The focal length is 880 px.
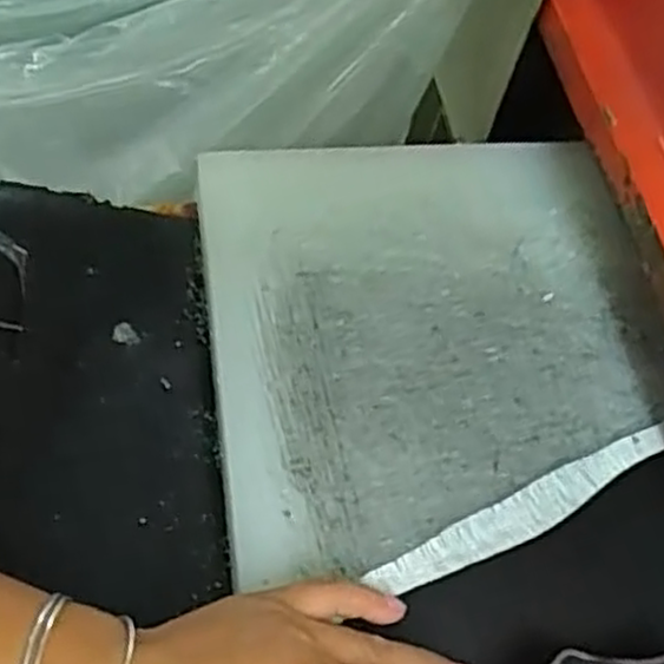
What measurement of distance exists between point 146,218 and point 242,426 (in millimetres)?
159

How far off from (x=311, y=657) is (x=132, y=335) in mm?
232

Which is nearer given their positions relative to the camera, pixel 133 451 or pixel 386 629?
pixel 386 629

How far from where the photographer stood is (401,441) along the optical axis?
0.440 m

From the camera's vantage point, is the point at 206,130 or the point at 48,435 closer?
the point at 48,435

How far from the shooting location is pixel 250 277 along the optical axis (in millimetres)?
479

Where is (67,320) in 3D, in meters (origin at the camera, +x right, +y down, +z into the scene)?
(-0.144, -0.006, 0.468)

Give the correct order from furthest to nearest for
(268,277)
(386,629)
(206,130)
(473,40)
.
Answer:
(473,40) → (206,130) → (268,277) → (386,629)

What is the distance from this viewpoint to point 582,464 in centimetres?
44.2

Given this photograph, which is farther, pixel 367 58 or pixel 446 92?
pixel 446 92

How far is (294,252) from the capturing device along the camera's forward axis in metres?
0.492

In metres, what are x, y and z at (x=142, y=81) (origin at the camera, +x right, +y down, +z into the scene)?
(-0.114, -0.147, 0.525)

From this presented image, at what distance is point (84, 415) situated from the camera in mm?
456

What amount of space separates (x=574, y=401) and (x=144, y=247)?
25.2 centimetres

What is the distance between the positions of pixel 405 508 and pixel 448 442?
44 millimetres

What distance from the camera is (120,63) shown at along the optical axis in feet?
1.800

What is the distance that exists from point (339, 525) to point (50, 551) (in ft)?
0.460

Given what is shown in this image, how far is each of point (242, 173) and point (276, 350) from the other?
0.432 feet

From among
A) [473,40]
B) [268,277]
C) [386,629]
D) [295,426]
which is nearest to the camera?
[386,629]

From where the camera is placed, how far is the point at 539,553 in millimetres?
414

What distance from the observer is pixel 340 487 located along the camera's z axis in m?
0.421

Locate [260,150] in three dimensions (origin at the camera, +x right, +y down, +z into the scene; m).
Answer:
(-0.045, -0.108, 0.539)

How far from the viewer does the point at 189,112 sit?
1.737ft
